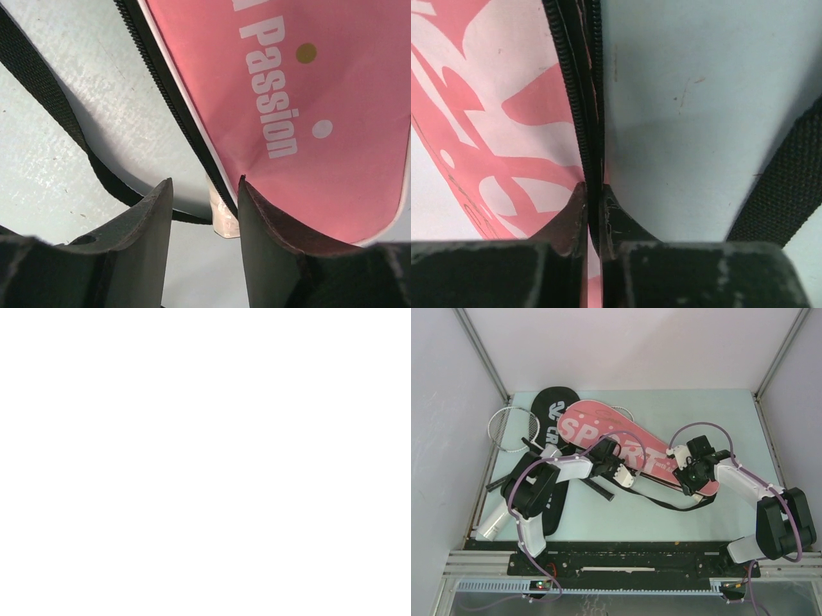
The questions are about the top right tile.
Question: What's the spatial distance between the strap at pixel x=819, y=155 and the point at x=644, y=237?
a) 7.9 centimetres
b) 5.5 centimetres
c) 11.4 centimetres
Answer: b

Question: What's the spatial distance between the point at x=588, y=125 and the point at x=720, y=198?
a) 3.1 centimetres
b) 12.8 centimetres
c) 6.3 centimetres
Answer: c

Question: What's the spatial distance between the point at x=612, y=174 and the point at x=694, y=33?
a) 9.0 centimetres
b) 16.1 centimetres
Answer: a

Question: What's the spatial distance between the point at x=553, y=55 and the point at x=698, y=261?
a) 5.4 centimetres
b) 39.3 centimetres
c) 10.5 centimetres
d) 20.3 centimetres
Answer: c

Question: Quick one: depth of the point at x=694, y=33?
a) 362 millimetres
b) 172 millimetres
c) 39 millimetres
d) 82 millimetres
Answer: d

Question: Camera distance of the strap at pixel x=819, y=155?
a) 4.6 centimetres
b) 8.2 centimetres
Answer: b

